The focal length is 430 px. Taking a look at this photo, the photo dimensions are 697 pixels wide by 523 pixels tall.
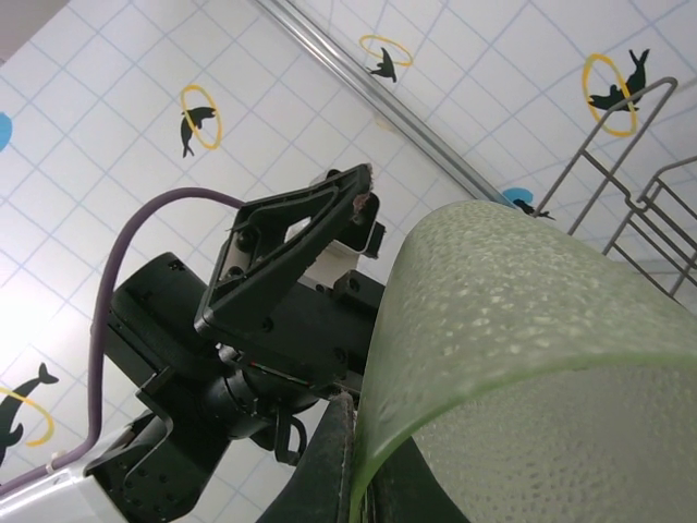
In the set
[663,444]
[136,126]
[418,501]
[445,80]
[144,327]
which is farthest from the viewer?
[136,126]

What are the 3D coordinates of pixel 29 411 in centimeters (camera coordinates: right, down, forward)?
(-51.2, 23.6, 66.8)

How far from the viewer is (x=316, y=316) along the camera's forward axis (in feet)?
0.672

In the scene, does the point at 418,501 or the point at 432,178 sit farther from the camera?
the point at 432,178

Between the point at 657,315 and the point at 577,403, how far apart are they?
6.4cm

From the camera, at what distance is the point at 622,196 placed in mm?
560

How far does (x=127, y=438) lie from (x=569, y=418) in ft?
0.905

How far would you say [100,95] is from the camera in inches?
27.48

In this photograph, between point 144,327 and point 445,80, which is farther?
point 445,80

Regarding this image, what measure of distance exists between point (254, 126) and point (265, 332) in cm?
63.1

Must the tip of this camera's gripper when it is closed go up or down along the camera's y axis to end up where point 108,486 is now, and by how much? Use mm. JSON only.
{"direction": "down", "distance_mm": 105}

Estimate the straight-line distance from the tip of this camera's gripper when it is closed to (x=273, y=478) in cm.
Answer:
72.0

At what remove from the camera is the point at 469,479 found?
0.375ft

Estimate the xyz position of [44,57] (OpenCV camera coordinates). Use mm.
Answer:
(-502, -333, 686)

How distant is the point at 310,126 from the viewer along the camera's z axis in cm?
75.3

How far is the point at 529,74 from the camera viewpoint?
1.654 ft

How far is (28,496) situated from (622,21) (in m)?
0.602

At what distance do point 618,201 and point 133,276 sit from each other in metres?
0.594

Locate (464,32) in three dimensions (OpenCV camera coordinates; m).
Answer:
(0.137, -0.282, 0.519)

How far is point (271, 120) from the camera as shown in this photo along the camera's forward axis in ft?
2.434

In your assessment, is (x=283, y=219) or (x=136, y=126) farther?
(x=136, y=126)

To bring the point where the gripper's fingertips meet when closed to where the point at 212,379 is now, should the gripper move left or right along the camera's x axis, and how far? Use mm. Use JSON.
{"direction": "left", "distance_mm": 87}

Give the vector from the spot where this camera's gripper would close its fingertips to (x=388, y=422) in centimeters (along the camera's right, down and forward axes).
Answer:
(0.3, -1.1, -3.1)

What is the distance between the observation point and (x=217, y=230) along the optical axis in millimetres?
719

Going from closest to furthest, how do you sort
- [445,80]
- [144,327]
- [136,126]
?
1. [144,327]
2. [445,80]
3. [136,126]

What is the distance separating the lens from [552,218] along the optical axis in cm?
72.0

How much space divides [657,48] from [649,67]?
20 millimetres
